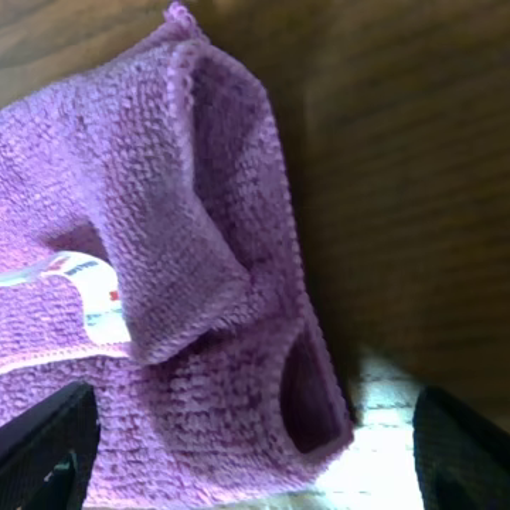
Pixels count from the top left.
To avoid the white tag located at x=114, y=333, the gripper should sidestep right.
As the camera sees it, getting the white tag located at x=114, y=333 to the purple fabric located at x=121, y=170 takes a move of 0.7 centimeters to the right, 3.5 centimeters up and 2.0 centimeters back.
